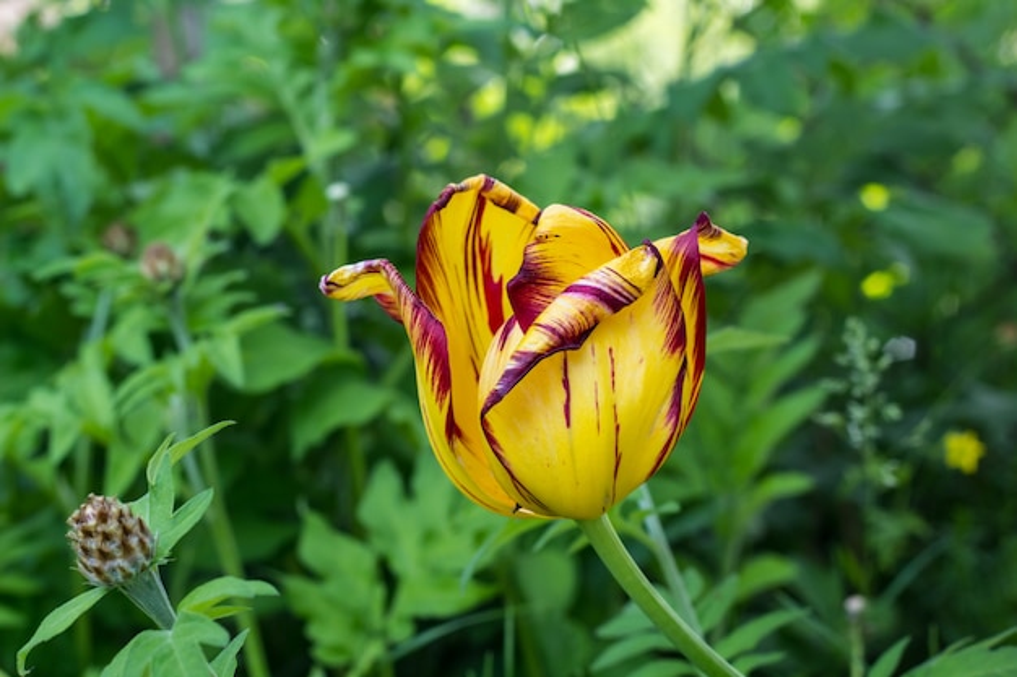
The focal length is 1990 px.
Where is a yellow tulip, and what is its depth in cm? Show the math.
Pixel: (548, 344)
Edges: (353, 263), (678, 432)
Apparent size = √((678 - 353)² + (432 - 263)²) = 366 px
Real size ≈ 7.0 cm
Depth = focal length · real size / apparent size = 1990 · 7.0 / 366 = 38.1 cm
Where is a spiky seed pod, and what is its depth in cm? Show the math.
Pixel: (109, 541)
Edges: (83, 504), (135, 577)
Apparent size = √((135 - 83)² + (577 - 504)²) = 90 px
Real size ≈ 1.7 cm
Depth = focal length · real size / apparent size = 1990 · 1.7 / 90 = 37.6 cm
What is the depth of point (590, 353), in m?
0.370
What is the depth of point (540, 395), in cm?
37.0
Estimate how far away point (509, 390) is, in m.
0.360
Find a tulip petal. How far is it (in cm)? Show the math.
Pixel: (597, 383)
Edges: (519, 500), (694, 234)
Apparent size = √((694 - 519)² + (500 - 234)²) = 318 px
Real size ≈ 5.9 cm
Depth = focal length · real size / apparent size = 1990 · 5.9 / 318 = 36.9 cm
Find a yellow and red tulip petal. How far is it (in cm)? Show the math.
Pixel: (471, 280)
Edges: (481, 176), (491, 481)
Apparent size = √((491 - 481)² + (481 - 176)²) = 305 px
Real size ≈ 6.2 cm
Depth = focal length · real size / apparent size = 1990 · 6.2 / 305 = 40.5 cm
